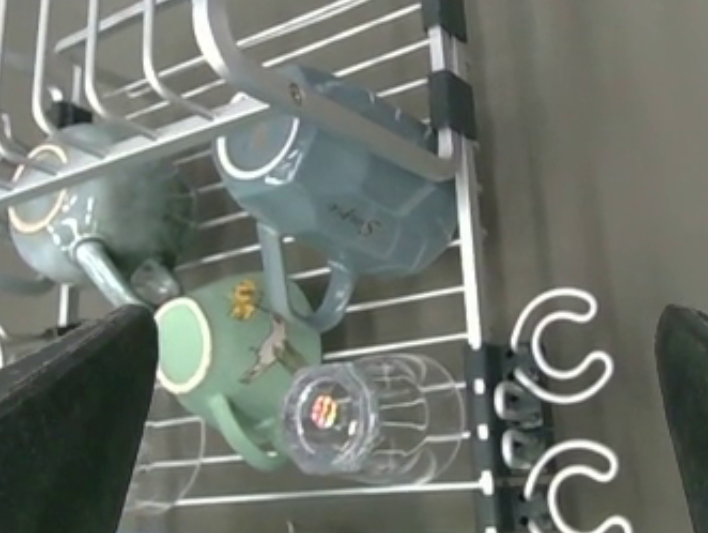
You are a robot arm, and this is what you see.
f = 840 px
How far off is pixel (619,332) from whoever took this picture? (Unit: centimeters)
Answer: 40.8 centimeters
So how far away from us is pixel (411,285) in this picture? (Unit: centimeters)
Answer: 47.0 centimeters
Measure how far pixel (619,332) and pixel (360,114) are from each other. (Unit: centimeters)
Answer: 17.8 centimeters
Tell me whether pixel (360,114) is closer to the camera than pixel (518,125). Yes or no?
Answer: yes
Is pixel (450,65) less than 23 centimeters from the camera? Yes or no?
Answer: no
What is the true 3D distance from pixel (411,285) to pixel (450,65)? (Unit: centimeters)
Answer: 12.9 centimeters
